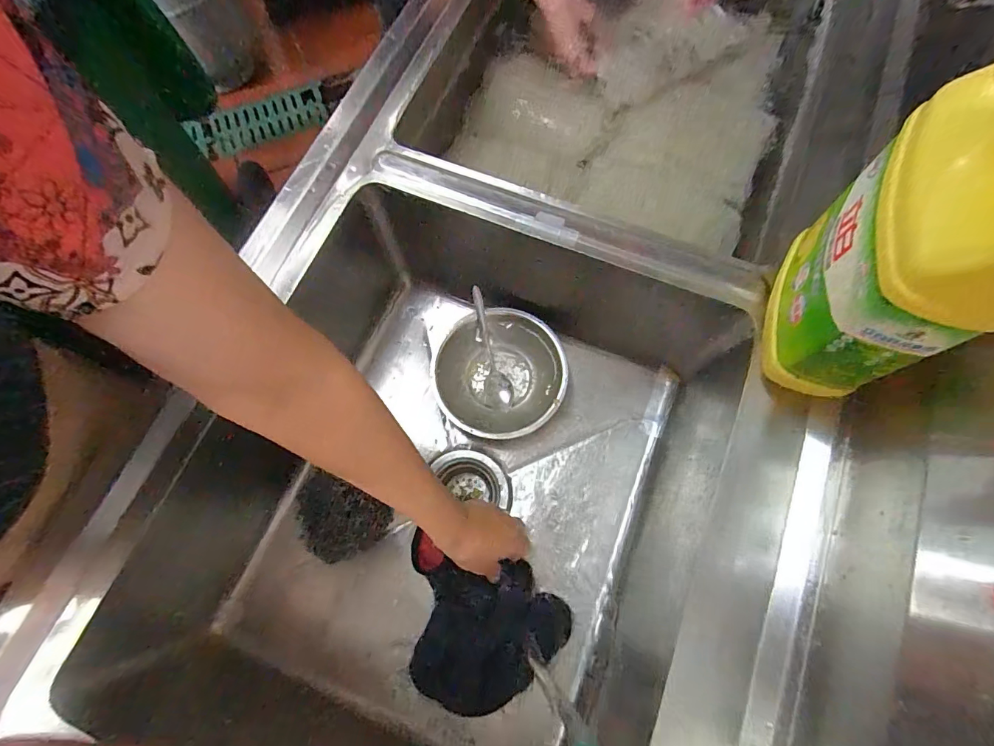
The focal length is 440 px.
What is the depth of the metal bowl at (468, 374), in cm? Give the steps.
Opposite edges: (430, 372), (569, 372)
Physical span across the view ~ 17.9 cm
Apparent span = 569 - 430 = 139 px
Distance = focal length * physical span / apparent span = 440 * 17.9 / 139 = 56.7 cm
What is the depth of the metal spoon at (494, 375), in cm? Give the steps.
Opposite edges: (472, 286), (508, 405)
Physical span across the view ~ 16.1 cm
Apparent span = sqrt((508 - 472)**2 + (405 - 286)**2) = 124 px
Distance = focal length * physical span / apparent span = 440 * 16.1 / 124 = 57.1 cm
